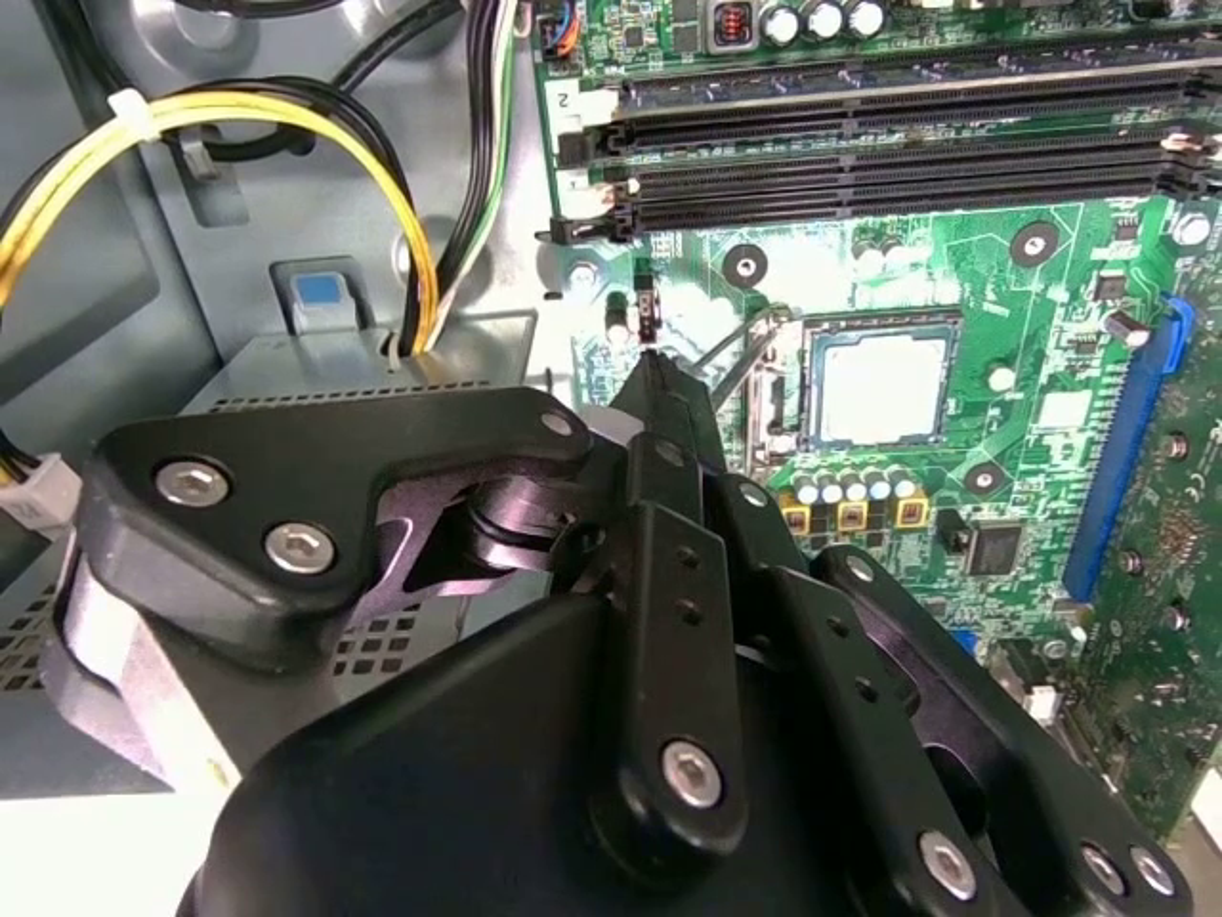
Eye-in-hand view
<question>Which side of the photo is the cpu on, left or right?</question>
<answer>right</answer>
<question>If the cpu were knocked straight sideways toward the farther of the photo's left and right edges, which edge would it head for, right or left?</question>
<answer>left</answer>
